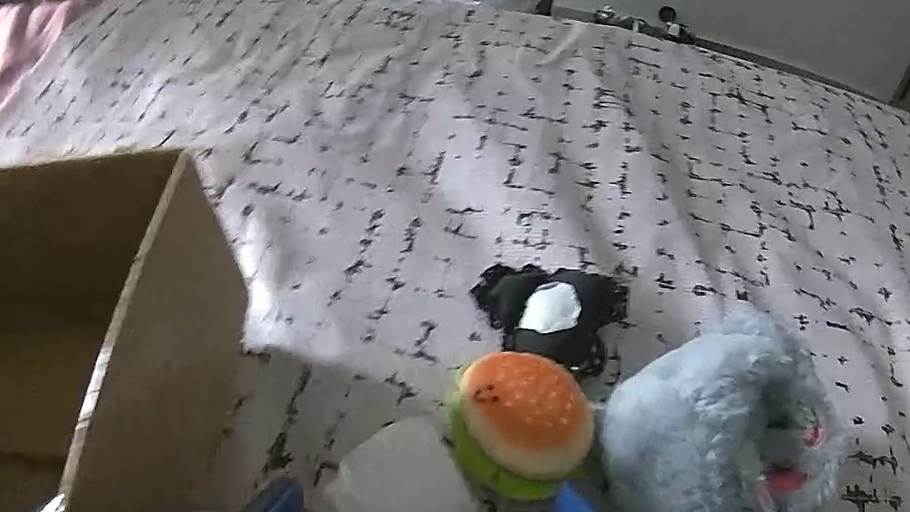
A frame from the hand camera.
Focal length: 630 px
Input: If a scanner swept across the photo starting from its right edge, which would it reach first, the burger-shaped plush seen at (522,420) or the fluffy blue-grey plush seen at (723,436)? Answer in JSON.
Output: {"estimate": "the fluffy blue-grey plush"}
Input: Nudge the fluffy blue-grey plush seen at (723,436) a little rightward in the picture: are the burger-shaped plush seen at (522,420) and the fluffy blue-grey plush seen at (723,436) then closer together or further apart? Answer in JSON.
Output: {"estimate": "further apart"}
